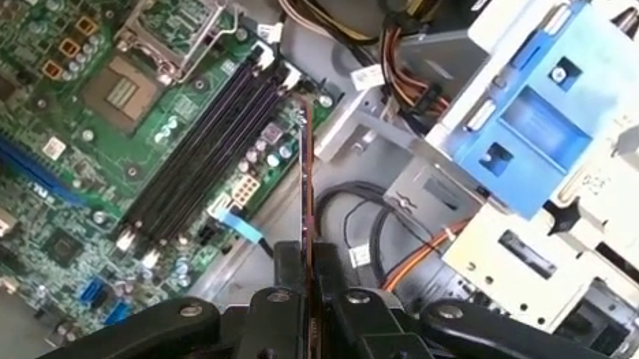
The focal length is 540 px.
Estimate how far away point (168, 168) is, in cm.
35.9
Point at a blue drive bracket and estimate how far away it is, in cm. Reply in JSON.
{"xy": [550, 103], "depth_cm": 21.2}
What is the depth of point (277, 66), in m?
0.356
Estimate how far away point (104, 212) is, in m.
0.367
